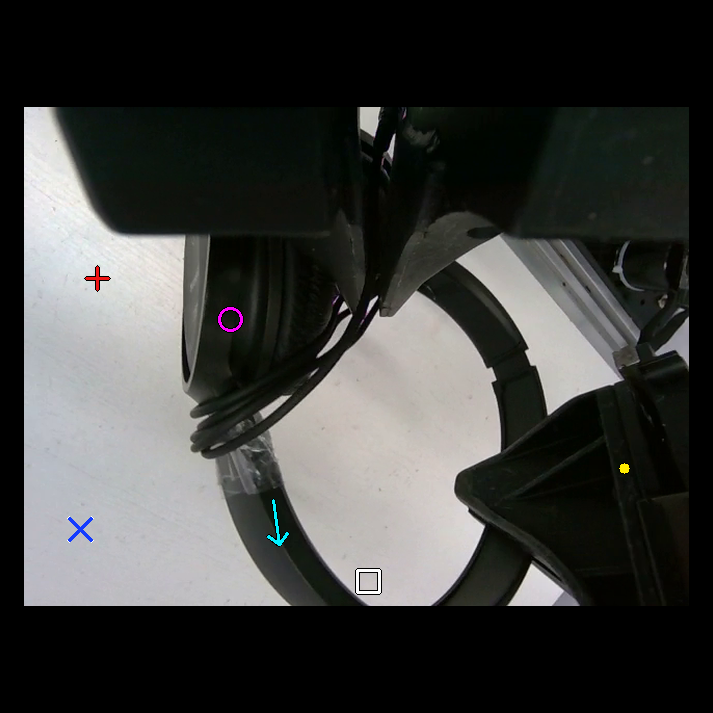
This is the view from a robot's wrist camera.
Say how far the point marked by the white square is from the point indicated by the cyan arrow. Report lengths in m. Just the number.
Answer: 0.387
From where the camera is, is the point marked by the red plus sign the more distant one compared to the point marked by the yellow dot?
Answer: yes
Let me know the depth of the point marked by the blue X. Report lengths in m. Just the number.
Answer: 0.335
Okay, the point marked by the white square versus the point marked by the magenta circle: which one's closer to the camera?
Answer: point marked by the magenta circle
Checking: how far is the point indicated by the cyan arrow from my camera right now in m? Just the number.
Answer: 0.109
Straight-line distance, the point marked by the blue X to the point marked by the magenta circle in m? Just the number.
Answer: 0.339
